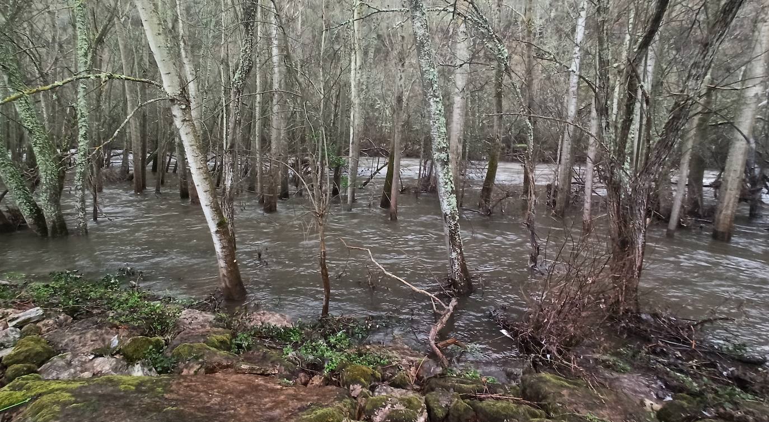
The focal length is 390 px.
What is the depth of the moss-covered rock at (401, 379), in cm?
420.7
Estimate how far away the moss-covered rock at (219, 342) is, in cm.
455.9
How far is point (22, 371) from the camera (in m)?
3.436
